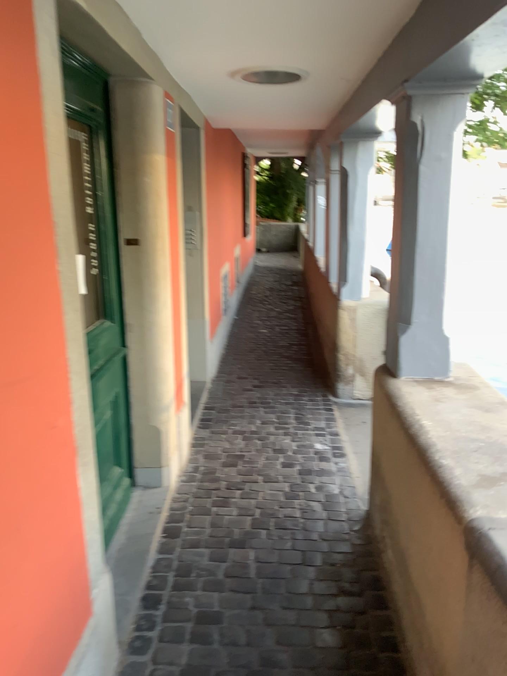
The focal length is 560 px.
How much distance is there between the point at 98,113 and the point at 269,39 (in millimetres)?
739

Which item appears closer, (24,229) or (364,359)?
(24,229)

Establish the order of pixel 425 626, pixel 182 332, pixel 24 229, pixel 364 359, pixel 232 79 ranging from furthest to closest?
1. pixel 364 359
2. pixel 182 332
3. pixel 232 79
4. pixel 425 626
5. pixel 24 229

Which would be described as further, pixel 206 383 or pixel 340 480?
pixel 206 383

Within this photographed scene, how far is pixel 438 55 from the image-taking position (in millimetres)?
1673

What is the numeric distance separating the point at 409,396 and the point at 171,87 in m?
2.08

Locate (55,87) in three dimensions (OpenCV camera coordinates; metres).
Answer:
(-0.47, -0.58, 1.31)

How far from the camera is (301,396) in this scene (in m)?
4.30

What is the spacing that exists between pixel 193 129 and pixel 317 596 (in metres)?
3.24

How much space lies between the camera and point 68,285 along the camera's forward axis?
139 cm

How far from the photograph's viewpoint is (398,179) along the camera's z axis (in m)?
2.20

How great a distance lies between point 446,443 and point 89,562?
1085mm

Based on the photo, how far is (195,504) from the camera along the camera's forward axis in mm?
2742

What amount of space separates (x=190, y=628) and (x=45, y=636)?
821mm

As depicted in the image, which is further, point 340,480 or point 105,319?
point 340,480

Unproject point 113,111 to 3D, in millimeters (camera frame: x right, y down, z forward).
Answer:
(-602, -961, 2391)

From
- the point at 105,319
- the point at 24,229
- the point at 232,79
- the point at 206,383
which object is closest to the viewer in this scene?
the point at 24,229

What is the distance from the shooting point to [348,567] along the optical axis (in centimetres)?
228

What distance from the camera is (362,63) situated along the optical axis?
249 cm

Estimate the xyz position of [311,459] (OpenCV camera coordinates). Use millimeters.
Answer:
(331, 717, 3252)

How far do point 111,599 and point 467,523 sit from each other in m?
1.19

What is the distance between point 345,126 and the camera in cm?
380

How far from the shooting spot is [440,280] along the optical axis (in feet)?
7.29
